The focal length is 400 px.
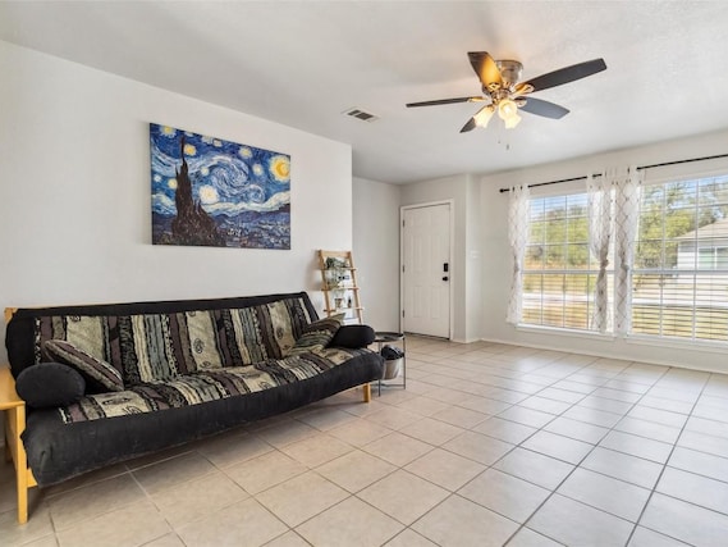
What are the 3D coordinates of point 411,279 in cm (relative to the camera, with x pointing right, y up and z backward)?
(75, -10, -629)

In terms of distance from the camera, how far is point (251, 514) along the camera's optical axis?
1778 mm

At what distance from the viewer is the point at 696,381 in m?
3.67

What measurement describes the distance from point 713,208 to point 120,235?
5383 millimetres

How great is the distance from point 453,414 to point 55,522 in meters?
2.30

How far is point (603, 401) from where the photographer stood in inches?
124

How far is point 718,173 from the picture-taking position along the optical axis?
3913 mm

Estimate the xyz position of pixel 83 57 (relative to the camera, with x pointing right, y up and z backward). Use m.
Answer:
(-1.78, 1.37, -2.56)

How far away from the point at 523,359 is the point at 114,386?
403cm

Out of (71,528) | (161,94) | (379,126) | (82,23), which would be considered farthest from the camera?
(379,126)

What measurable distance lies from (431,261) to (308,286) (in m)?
2.57

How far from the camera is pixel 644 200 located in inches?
172

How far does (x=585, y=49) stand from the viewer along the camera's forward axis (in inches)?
93.8

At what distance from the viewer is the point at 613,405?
3069 mm

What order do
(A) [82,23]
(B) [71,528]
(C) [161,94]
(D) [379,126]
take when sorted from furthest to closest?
(D) [379,126]
(C) [161,94]
(A) [82,23]
(B) [71,528]

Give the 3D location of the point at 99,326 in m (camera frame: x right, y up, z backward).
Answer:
(-1.61, -0.32, -2.46)

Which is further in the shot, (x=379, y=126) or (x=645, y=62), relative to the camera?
(x=379, y=126)

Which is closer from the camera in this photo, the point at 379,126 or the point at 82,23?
the point at 82,23

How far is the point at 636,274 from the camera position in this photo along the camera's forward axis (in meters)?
4.44

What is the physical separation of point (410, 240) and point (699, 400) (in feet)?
13.2

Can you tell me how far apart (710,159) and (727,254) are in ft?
3.16

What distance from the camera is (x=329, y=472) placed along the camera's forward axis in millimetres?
2129

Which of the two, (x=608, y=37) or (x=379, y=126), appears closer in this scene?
(x=608, y=37)
